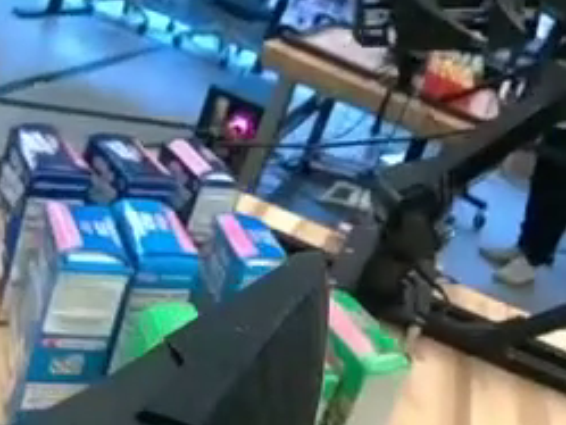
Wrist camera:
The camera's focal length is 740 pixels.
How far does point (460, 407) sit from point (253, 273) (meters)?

0.367 meters

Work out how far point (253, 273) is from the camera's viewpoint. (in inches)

20.2 inches

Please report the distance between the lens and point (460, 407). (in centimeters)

76.9 centimeters

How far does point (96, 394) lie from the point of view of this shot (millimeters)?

70 millimeters

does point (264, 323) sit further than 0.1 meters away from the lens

nope

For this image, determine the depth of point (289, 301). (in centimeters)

8.8 centimeters

